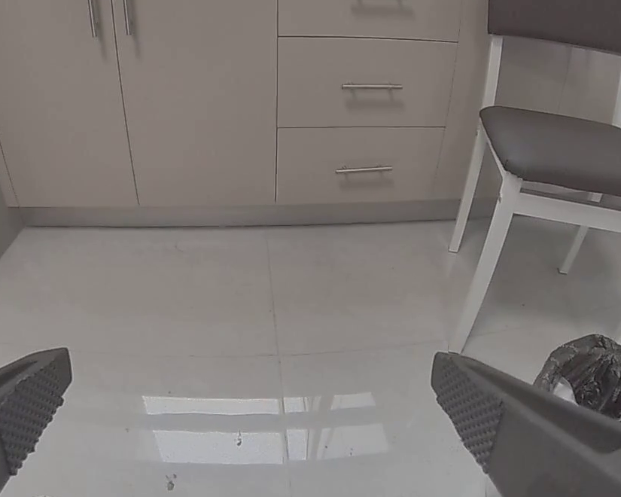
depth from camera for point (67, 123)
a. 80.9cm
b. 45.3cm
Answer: a.
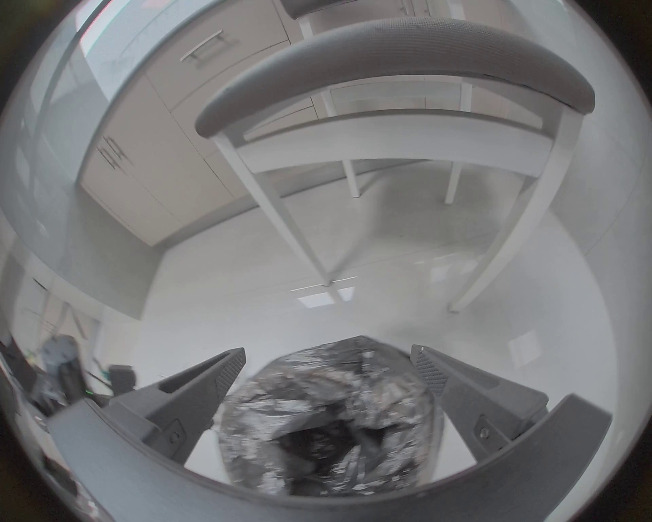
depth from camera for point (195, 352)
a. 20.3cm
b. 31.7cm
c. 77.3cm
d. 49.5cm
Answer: d.
